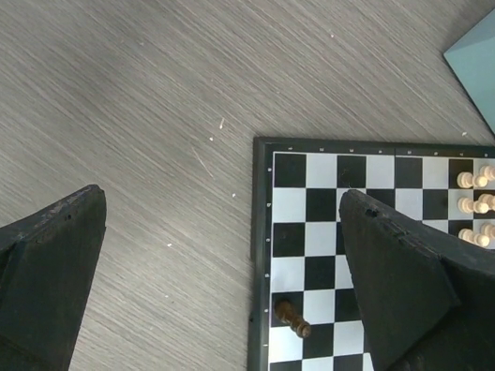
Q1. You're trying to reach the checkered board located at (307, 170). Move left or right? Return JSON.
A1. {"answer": "right"}

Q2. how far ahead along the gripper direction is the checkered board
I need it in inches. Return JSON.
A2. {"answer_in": 5.7}

